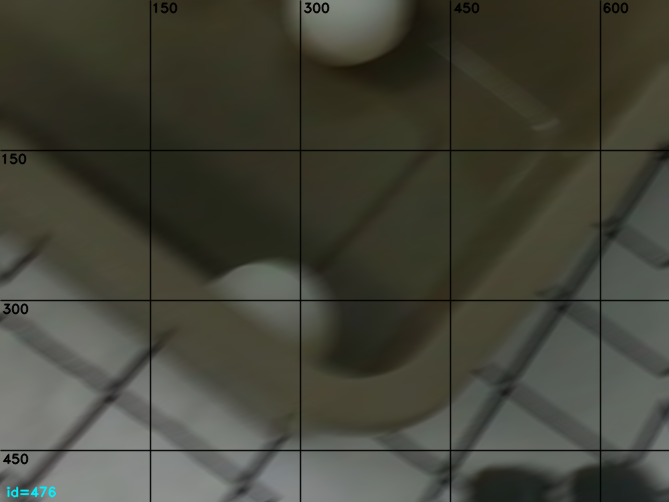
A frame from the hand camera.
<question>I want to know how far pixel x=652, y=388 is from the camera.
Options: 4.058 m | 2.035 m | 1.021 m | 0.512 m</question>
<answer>0.512 m</answer>
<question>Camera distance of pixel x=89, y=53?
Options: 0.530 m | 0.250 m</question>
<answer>0.530 m</answer>
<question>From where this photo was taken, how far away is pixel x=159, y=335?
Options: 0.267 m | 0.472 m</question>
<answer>0.472 m</answer>
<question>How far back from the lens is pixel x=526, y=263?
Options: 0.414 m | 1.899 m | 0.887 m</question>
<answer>0.414 m</answer>
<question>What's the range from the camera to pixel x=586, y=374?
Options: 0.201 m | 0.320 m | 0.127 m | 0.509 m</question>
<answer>0.509 m</answer>
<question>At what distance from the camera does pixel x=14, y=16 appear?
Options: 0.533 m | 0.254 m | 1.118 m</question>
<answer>0.533 m</answer>
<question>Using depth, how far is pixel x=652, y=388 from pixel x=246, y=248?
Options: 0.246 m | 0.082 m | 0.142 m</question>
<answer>0.142 m</answer>
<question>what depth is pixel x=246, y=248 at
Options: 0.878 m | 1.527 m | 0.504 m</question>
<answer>0.504 m</answer>
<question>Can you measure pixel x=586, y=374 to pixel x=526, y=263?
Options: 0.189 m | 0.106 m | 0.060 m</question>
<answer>0.106 m</answer>
